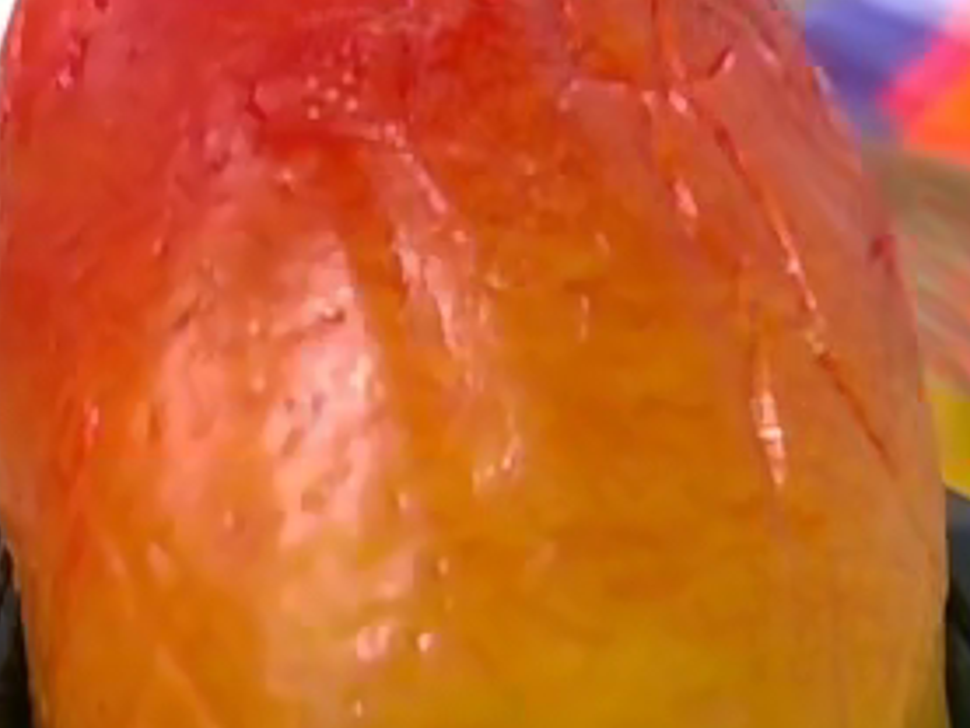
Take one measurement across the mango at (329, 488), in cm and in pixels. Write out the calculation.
Physical span: about 4.5 cm
Edge pixels: (4, 533), (927, 408)
Apparent span = sqrt((927 - 4)^2 + (533 - 408)^2) = 931 px
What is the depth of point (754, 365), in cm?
6.0
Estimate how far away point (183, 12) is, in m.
0.069
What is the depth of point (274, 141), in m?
0.063
